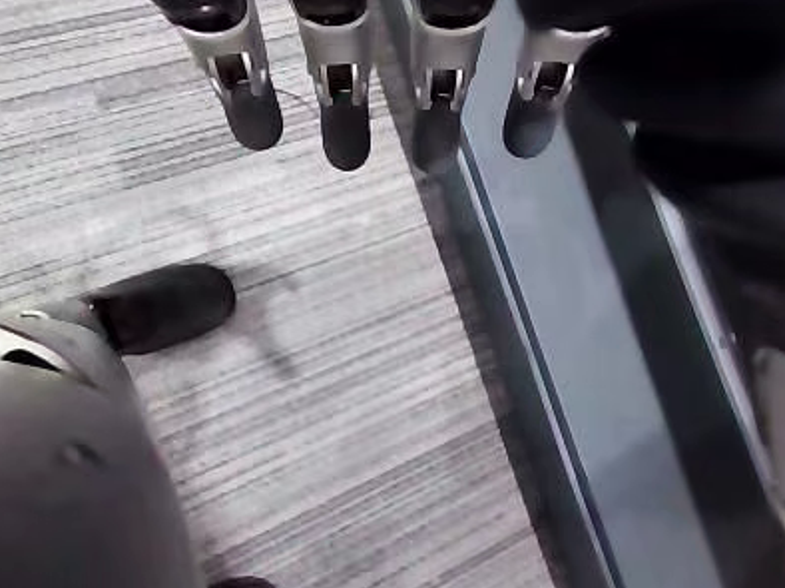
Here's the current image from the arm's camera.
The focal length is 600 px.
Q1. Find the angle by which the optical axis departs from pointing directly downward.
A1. 16°.

